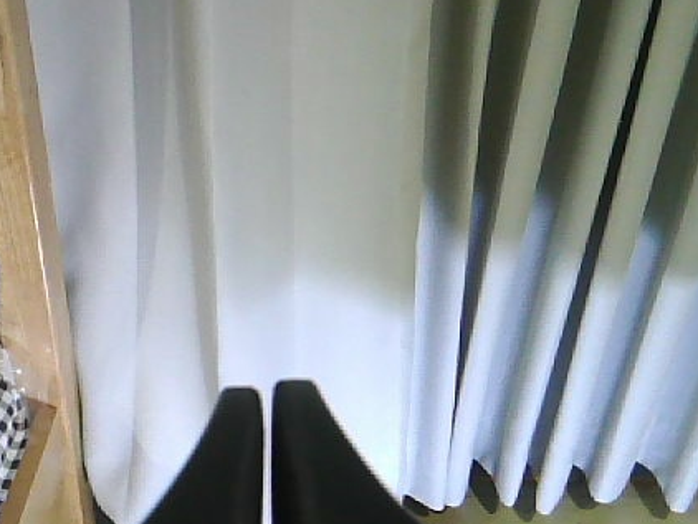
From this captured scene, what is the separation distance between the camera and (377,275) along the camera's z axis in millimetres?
894

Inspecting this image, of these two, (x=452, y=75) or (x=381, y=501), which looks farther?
(x=452, y=75)

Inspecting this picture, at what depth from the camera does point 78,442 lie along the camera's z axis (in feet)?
3.058

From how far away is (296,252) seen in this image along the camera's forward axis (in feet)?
2.888

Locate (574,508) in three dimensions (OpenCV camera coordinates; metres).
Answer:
(0.354, 0.390, 1.370)

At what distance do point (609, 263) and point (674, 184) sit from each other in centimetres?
13.1

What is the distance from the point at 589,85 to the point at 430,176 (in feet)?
0.743

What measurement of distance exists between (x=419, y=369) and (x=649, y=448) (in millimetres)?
489

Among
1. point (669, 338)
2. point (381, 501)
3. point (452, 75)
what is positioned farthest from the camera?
point (669, 338)

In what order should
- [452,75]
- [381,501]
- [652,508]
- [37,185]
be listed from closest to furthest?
[381,501] → [37,185] → [452,75] → [652,508]

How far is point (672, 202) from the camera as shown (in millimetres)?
1095

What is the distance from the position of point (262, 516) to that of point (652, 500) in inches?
57.37

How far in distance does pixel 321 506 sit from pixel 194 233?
32.59 inches

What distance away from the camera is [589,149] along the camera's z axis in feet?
3.306

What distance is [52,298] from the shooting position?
777 millimetres

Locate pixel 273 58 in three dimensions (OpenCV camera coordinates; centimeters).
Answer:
(-7.1, -19.3, 76.9)

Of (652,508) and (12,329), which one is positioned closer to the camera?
(12,329)

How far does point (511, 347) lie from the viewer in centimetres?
119.6

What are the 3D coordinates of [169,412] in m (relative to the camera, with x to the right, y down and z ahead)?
(-0.220, 0.186, 1.001)

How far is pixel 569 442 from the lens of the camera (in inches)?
48.74

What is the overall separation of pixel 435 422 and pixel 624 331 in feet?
0.971

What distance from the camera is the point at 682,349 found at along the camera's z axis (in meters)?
1.237

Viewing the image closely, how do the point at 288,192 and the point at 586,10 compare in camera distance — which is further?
the point at 586,10
